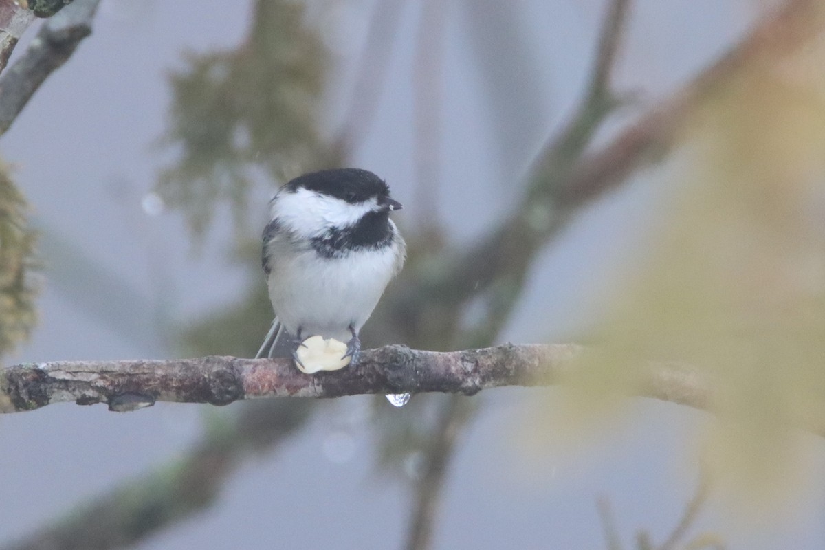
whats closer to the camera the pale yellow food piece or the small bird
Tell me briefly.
Should be the pale yellow food piece.
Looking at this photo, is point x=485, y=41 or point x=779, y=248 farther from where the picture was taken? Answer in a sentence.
Point x=485, y=41 is more distant.
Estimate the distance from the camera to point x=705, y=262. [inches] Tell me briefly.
Estimated at 10.5 in.
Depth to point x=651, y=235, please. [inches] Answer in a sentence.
Its depth is about 10.6 in.
